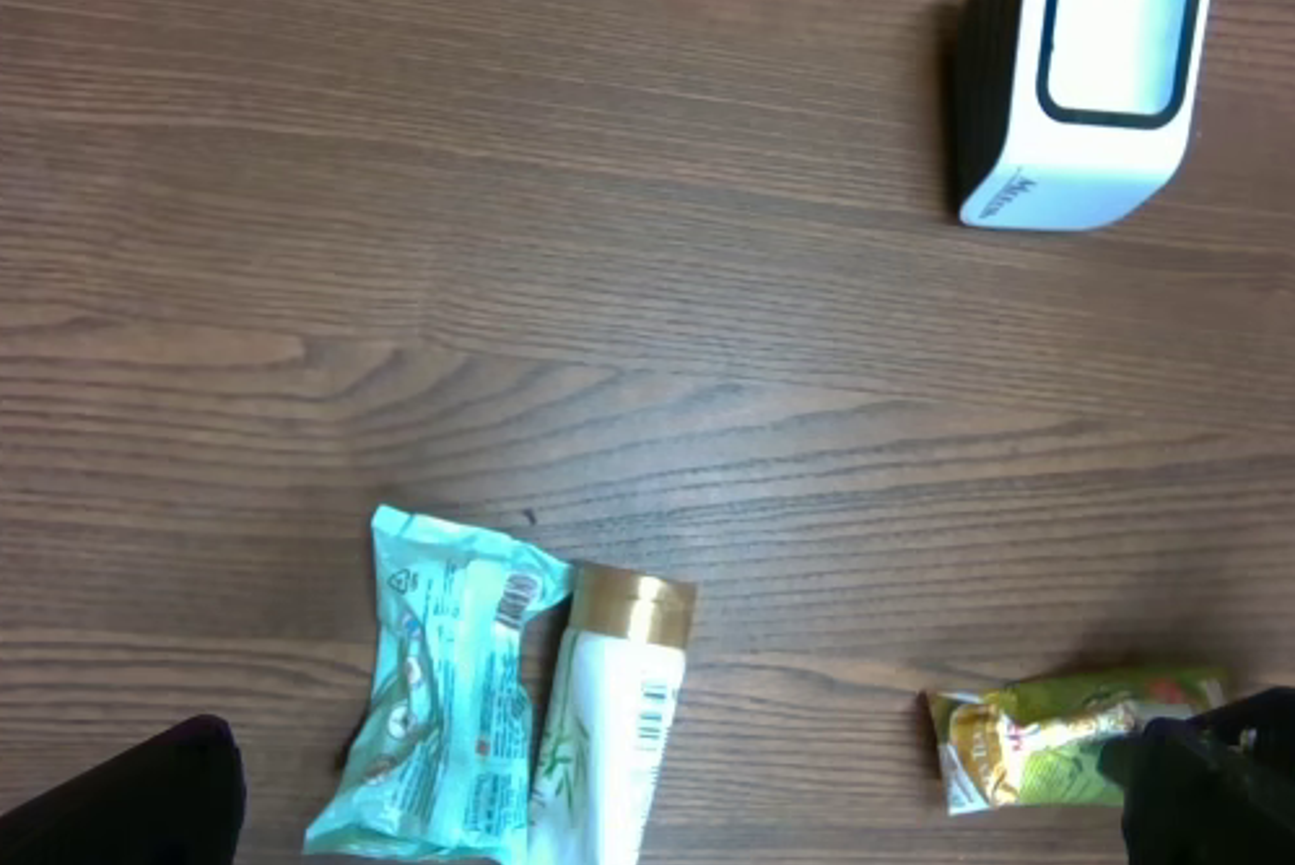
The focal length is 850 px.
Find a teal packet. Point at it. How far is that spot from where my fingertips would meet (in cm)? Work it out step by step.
Where the fingertips would meet: at (663, 766), depth: about 9.5 cm
Teal packet: at (426, 803), depth: about 30.4 cm
Forward = object depth - fingertip depth = 30.4 - 9.5 = 20.9 cm
Right of the fingertips: about -8.8 cm
Down from the fingertips: about 8.8 cm
Straight-line distance = sqrt(forward^2 + right^2 + down^2) = sqrt(20.9^2 + (-8.8)^2 + 8.8^2) = 24.3 cm
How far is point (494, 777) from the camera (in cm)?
30.8
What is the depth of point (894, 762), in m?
0.375
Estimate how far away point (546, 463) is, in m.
0.358
